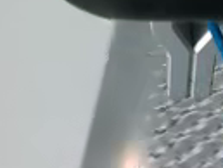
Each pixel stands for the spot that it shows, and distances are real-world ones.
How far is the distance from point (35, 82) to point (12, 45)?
1.95 inches

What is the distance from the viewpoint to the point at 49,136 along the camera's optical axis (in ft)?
1.507

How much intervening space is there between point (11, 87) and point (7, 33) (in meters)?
0.059

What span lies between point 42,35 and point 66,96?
0.072 m

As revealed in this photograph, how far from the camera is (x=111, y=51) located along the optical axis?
463mm

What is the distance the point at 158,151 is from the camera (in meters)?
0.418

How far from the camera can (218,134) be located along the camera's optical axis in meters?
0.407

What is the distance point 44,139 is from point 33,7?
0.138 metres

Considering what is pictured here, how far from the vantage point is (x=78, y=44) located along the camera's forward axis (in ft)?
1.590

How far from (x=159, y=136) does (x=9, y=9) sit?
0.211 metres

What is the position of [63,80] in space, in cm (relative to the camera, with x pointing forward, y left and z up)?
(47.6, 4.3, 0.3)

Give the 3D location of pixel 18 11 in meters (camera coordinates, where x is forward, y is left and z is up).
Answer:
(0.525, 0.092, 0.072)

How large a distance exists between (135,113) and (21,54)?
0.441 feet

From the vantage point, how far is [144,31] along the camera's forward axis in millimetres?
460

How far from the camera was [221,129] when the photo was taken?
1.336 feet

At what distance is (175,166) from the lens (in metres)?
0.410

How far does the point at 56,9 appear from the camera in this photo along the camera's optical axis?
510mm

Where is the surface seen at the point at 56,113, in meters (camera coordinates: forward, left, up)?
(0.465, 0.048, -0.026)
